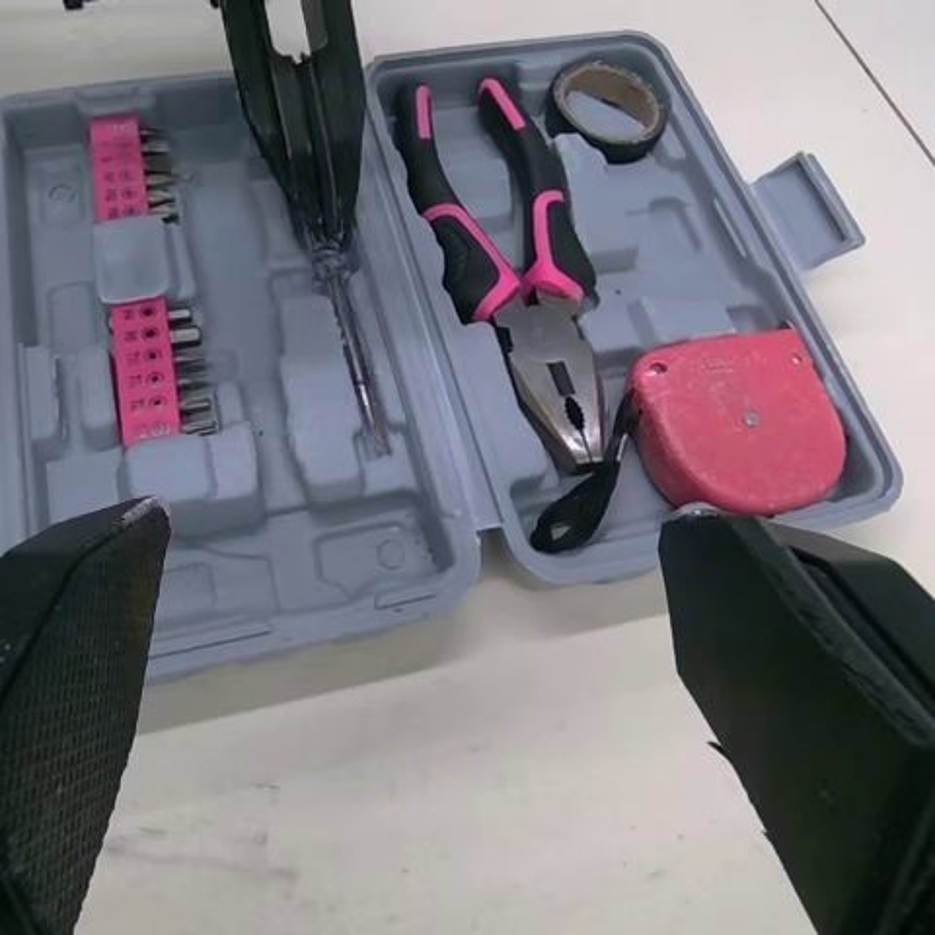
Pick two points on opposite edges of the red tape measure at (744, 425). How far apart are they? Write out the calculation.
True span ≈ 5.9 cm
Edge pixels: (635, 440), (836, 413)
Apparent span = √((836 − 635)² + (440 − 413)²) = 203 px
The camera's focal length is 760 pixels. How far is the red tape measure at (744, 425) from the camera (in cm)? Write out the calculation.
Distance = focal length × true span / apparent span = 760 × 5.9 / 203 = 22.1 cm
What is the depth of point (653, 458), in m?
0.216
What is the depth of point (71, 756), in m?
0.070
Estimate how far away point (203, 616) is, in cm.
19.2
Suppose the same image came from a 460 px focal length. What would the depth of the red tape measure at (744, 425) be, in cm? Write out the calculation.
Distance = focal length × true span / apparent span = 460 × 5.9 / 203 = 13.4 cm
